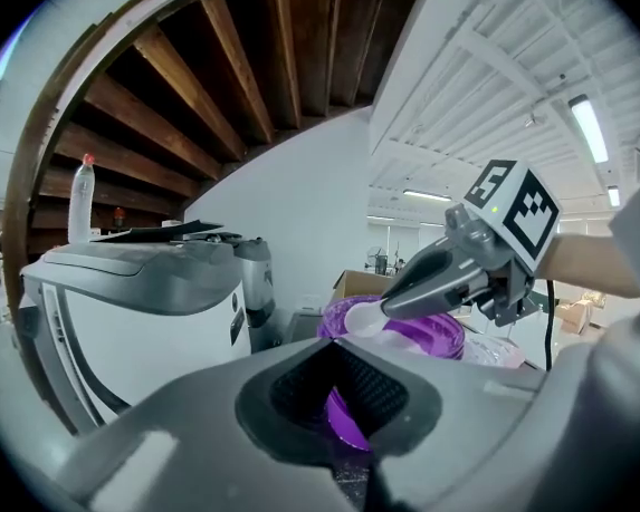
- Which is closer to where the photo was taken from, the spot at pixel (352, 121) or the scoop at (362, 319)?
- The scoop at (362, 319)
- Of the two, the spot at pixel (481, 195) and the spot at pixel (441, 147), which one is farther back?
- The spot at pixel (441, 147)
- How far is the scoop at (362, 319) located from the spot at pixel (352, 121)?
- About 175.3 centimeters
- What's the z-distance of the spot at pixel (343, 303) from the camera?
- About 24.2 centimeters
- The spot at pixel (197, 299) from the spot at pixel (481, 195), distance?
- About 42.2 centimeters
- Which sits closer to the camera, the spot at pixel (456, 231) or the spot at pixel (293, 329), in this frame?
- The spot at pixel (456, 231)
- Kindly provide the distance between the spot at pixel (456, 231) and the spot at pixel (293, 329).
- About 44.5 centimeters
